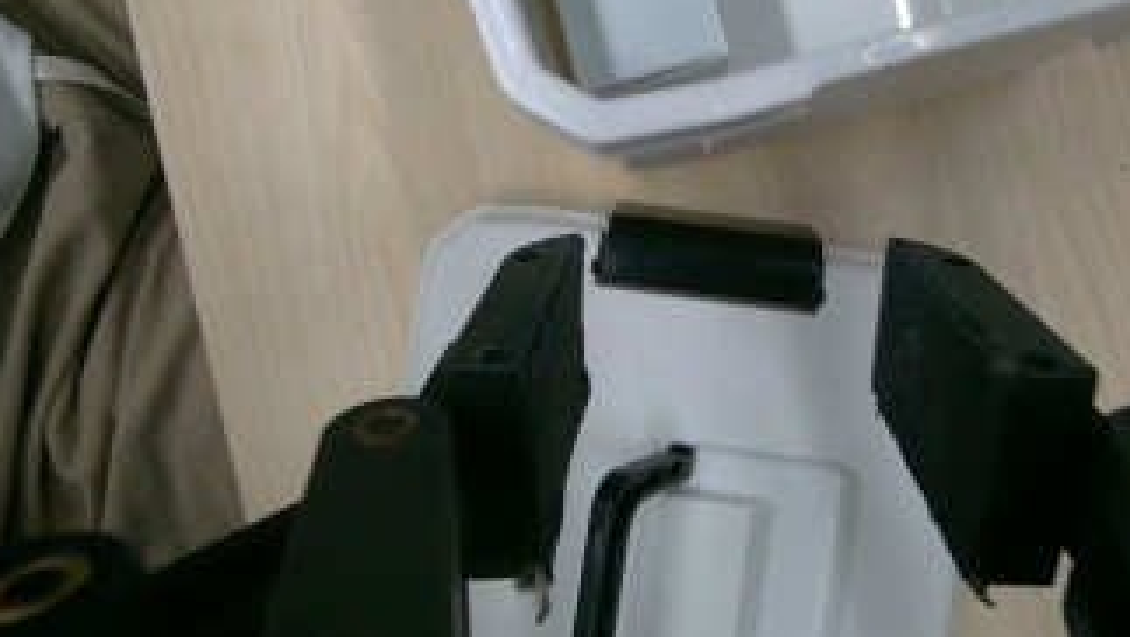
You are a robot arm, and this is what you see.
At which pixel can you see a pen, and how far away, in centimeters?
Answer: No pen visible.
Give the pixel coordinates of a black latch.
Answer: (711, 253)
